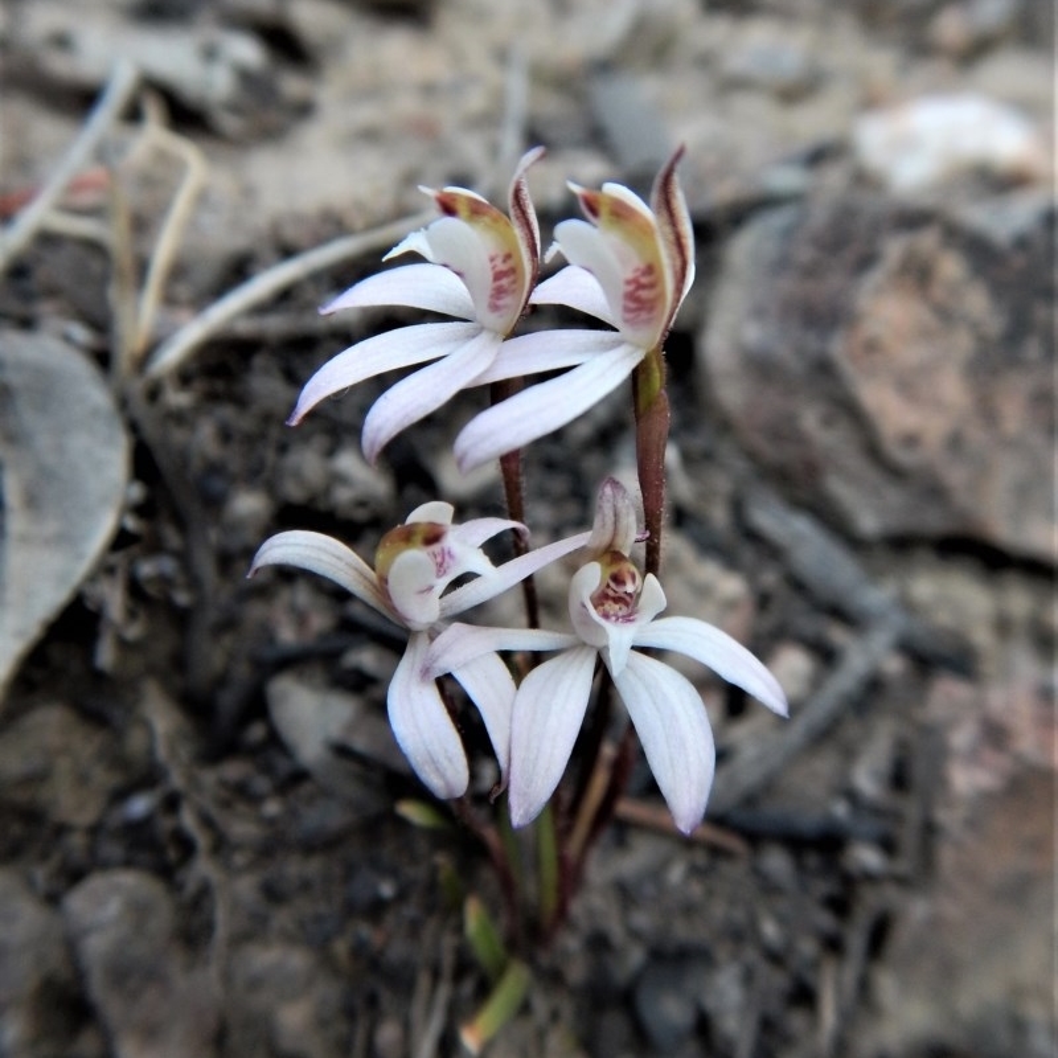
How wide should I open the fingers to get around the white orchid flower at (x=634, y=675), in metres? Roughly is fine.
0.02
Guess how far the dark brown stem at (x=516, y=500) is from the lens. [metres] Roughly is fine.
0.12
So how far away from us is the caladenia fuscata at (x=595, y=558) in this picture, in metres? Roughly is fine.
0.11
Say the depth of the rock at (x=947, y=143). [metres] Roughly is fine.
0.22
